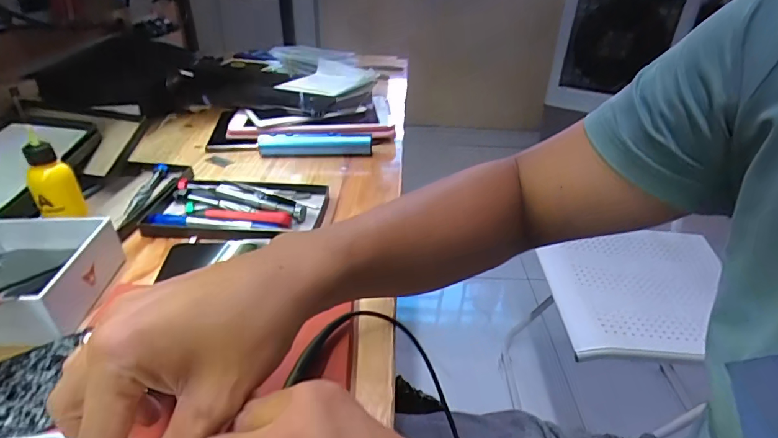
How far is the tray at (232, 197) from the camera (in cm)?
45.8
